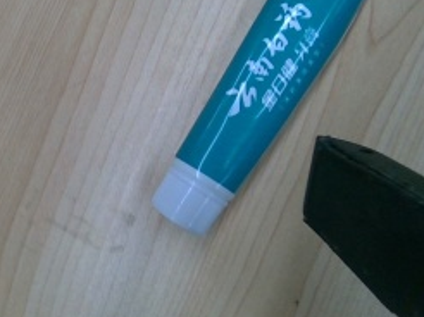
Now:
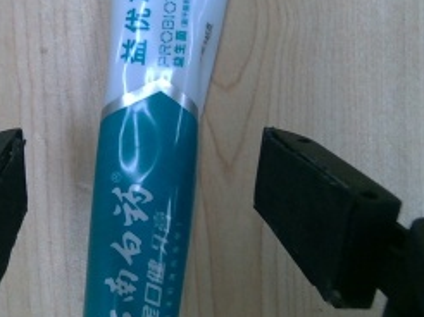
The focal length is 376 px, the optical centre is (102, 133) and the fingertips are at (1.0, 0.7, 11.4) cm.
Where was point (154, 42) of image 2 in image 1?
out of view
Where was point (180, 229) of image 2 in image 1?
[320, 49]
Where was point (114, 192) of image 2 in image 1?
[282, 6]
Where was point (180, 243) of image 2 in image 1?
[315, 60]
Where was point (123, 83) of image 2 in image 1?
out of view
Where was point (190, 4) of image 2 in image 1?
out of view
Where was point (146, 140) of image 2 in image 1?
out of view
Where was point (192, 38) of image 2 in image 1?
out of view
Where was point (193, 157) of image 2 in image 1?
[354, 6]
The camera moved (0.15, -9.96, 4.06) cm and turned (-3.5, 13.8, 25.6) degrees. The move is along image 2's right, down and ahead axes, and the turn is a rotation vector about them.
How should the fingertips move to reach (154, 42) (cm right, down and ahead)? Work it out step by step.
Same point in image 1: out of view, so can't triangulate
Estimated depth: about 12.0 cm
Right of the camera = (x - centre x) * depth / focal length = (154 - 102) * 12.0 / 376 = 1.7 cm
Down from the camera = (y - centre y) * depth / focal length = (42 - 133) * 12.0 / 376 = -2.9 cm
From the fingertips = (right, down, depth) - fingertips = (1.7, -2.9, 12.0) - (1.0, 0.7, 11.4) = (0.7, -3.6, 0.6) cm
Between the fingers? no
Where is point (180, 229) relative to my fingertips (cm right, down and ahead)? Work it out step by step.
Same point in image 1: (320, 49)
Lens distortion: small
Corrected for the turn = (320, 49) rotated by (3.5, -13.8, -25.6) degrees = (161, -28)
Shift in y = -28 - 229 = -257 px
Pixels from centre = -28 - 133 = -161 px
Depth = (focal length * move down - pixels from centre * move ahead) / shift = (376 * (-9.96) - (-161) * 4.06) / (-257) = (-3744.96 - (-653.66)) / (-257) = -3091.3 / (-257) = 12.0 cm
Right of the camera = (x - centre x) * depth / focal length = (180 - 102) * 12.0 / 376 = 2.5 cm
Down from the camera = (y - centre y) * depth / focal length = (229 - 133) * 12.0 / 376 = 3.1 cm
From the fingertips = (right, down, depth) - fingertips = (2.5, 3.1, 12.0) - (1.0, 0.7, 11.4) = (1.5, 2.4, 0.6) cm
Between the fingers? no
